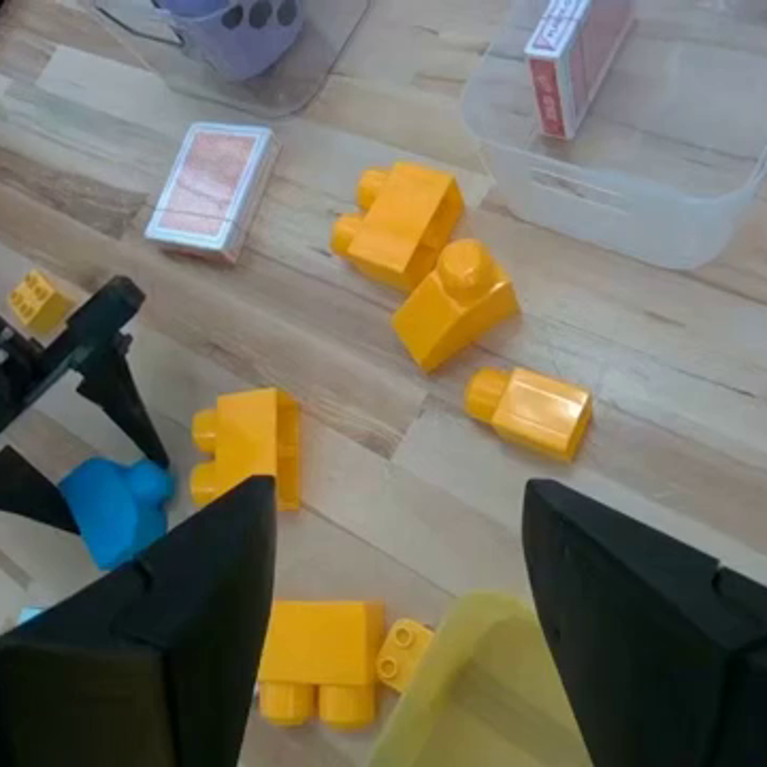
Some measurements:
> Tell me how much farther the gripper must advance to line up with the yellow tray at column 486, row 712. Tell me briefly.
I'd say 0.157 metres.
> Robot self-check: advance 0.52 metres in gripper direction; still short of the thin blue block at column 116, row 497? Return a boolean.
False
> is the thin blue block at column 116, row 497 more right than the gripper fingers
Return a boolean.
False
> Does reaching the yellow tray mean moving the hand left or right? Tell me briefly.
I'd say right.
